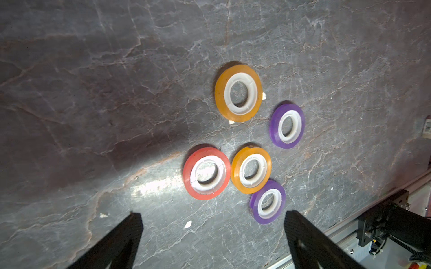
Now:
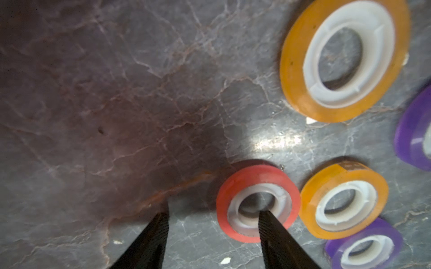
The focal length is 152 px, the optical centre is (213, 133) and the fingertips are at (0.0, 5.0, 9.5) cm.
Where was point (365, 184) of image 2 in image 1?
[260, 156]
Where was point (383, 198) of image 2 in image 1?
[269, 164]
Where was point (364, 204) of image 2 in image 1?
[263, 169]
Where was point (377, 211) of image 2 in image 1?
[268, 172]
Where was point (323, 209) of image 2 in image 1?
[243, 173]
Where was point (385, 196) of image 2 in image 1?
[270, 162]
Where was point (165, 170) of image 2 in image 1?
[150, 151]
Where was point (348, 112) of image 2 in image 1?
[245, 117]
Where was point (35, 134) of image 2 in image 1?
[59, 123]
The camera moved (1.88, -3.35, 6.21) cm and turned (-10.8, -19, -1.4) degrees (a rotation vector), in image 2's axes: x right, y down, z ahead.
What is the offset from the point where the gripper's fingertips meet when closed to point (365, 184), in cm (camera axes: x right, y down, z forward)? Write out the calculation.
Match in image 1: (260, 156)
Lens distortion: small
With the camera's turn undone = (260, 156) rotated by (10.8, 19, 1.4) degrees = (323, 130)
Disparity in y = 130 − 184 = -54 px
Pixels from centre = 130 − 133 = -3 px
Depth = (focal length × move down − pixels from centre × move ahead) ÷ disparity = (152 × (-3.35) − (-3) × 6.21) ÷ (-54) = (-509.2 − (-18.63)) ÷ (-54) = -490.57 ÷ (-54) = 9.1 cm
Right of the camera = (x − centre x) × depth ÷ focal length = (365 − 213) × 9.1 ÷ 152 = 9.1 cm
Down from the camera = (y − centre y) × depth ÷ focal length = (184 − 133) × 9.1 ÷ 152 = 3.1 cm
Offset = (right, down, depth) − fingertips = (9.1, 3.1, 9.1) − (0.0, 5.0, 9.5) = (9.1, -1.9, -0.4) cm
Would the fingertips close on that exact spot? no
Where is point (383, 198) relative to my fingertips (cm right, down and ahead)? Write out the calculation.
Match in image 1: (269, 164)
Lens distortion: small
With the camera's turn undone = (269, 164) rotated by (10.8, 19, 1.4) degrees = (334, 140)
Disparity in y = 140 − 198 = -58 px
Pixels from centre = 140 − 133 = 7 px
Depth = (focal length × move down − pixels from centre × move ahead) ÷ disparity = (152 × (-3.35) − 7 × 6.21) ÷ (-58) = (-509.2 − 43.47) ÷ (-58) = -552.67 ÷ (-58) = 9.5 cm
Right of the camera ≈ 10.7 cm
Down from the camera ≈ 3.9 cm
Offset = (right, down, depth) − fingertips = (10.7, 3.9, 9.5) − (0.0, 5.0, 9.5) = (10.7, -1.1, 0.0) cm
Would the fingertips close on that exact spot? no
